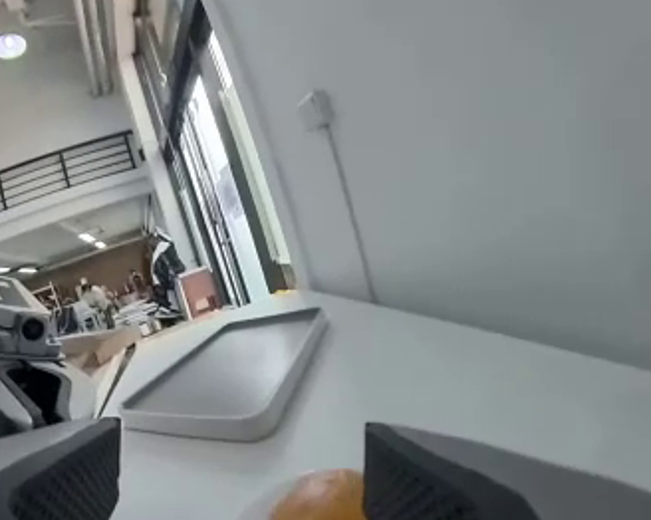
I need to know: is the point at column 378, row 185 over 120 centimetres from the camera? No
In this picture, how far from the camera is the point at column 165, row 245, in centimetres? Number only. 362.8
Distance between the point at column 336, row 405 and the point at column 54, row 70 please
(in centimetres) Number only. 667.2
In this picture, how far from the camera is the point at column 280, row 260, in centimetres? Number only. 202.4
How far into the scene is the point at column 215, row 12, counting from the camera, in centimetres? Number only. 88.9
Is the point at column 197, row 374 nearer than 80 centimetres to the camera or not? Yes
